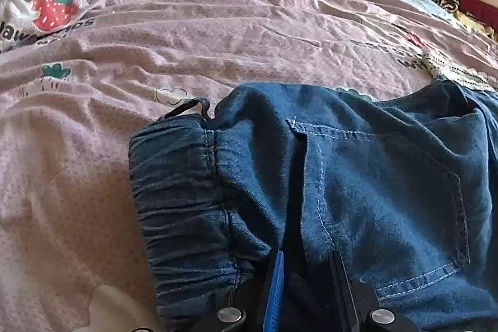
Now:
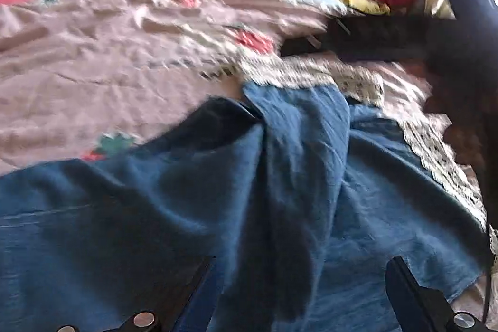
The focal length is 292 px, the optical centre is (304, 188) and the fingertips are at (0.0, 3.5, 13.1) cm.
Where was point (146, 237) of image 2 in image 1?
[436, 168]
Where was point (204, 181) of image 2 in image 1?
[460, 138]
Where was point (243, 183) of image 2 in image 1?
[483, 146]
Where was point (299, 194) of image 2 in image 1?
out of view
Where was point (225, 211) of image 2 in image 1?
[478, 162]
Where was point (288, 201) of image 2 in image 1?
out of view
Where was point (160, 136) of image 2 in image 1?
[398, 100]
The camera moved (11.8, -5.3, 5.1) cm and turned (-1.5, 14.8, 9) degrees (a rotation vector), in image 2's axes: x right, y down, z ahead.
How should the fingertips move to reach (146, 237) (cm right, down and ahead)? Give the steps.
In image 1: (436, 168)
Lens distortion: too large to triangulate
Depth ≈ 13.8 cm
Right of the camera ≈ -8.4 cm
Down from the camera ≈ 2.6 cm
Offset = (right, down, depth) − fingertips = (-8.4, 2.6, 13.8) − (0.0, 3.5, 13.1) = (-8.4, -0.9, 0.7) cm
Between the fingers? no
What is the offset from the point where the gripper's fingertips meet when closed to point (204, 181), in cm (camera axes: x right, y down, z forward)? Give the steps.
In image 1: (460, 138)
Lens distortion: too large to triangulate
Depth ≈ 16.5 cm
Right of the camera ≈ -5.9 cm
Down from the camera ≈ -0.4 cm
Offset = (right, down, depth) − fingertips = (-5.9, -0.4, 16.5) − (0.0, 3.5, 13.1) = (-5.9, -3.9, 3.4) cm
Between the fingers? no
